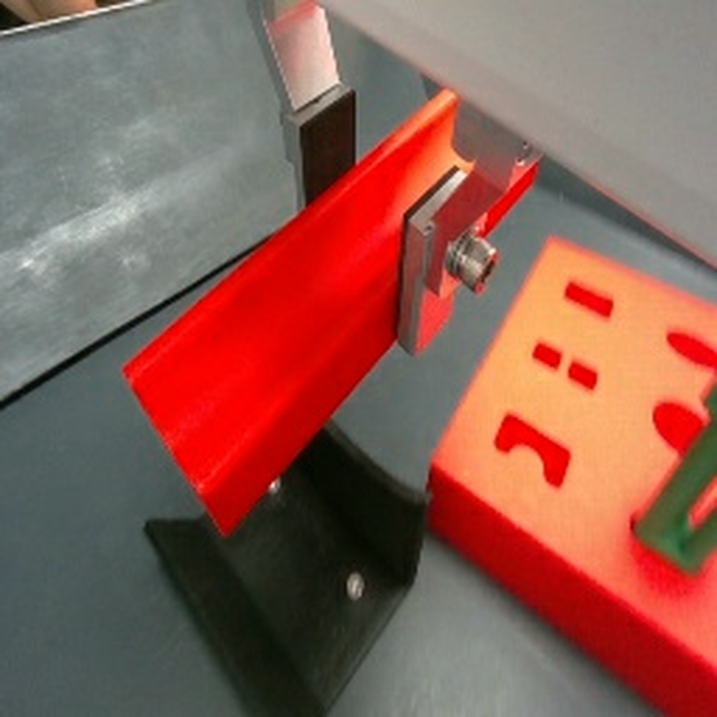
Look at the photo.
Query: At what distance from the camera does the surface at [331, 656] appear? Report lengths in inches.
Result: Approximately 9.4 inches.
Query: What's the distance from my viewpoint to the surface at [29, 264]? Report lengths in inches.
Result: The depth is 13.8 inches.
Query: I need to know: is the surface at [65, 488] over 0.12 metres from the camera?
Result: Yes.
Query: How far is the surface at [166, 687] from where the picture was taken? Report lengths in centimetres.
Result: That's 23.4 centimetres.
